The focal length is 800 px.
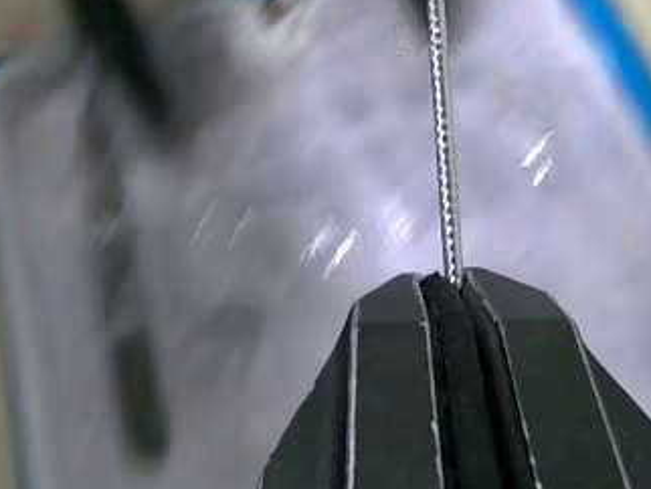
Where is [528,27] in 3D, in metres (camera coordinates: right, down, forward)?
(0.059, -0.062, 0.225)

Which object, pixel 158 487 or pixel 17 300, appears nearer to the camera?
pixel 158 487

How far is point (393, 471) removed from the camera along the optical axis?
60 mm

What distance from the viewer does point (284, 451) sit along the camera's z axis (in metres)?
0.066

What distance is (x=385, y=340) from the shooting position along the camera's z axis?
72 mm

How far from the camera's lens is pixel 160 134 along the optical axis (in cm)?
22.8

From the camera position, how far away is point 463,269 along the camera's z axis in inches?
3.60

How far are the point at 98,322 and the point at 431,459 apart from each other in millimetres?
164

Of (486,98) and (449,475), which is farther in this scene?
(486,98)

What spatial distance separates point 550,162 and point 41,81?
15.2 centimetres

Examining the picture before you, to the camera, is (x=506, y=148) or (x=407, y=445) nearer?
(x=407, y=445)

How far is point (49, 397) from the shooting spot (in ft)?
0.684

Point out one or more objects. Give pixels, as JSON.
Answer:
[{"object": "thin metal instrument", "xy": [435, 69]}]

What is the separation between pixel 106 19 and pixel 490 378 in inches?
6.48

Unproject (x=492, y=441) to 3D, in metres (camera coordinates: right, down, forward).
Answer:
(0.014, 0.017, 0.067)

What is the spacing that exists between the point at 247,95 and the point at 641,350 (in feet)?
0.417

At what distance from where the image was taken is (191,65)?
237mm

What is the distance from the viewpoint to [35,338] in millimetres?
215
